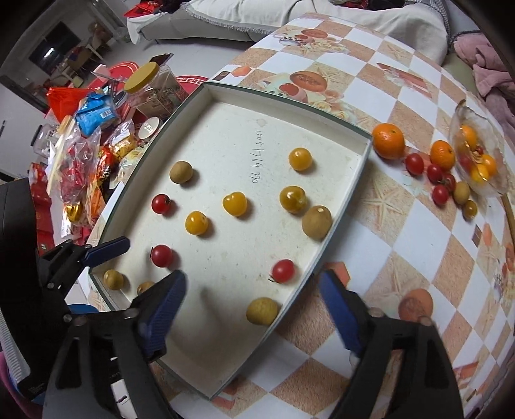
If the red fruit seen at (414, 162) gets towed away from the middle of the image, which side goes first, right or left?
(A) right
(B) left
=> (A)
Does a tool sliding straight from the red tomato seen at (283, 271) to the red fruit seen at (414, 162) move toward the image's right edge?
(A) no
(B) yes
=> (B)
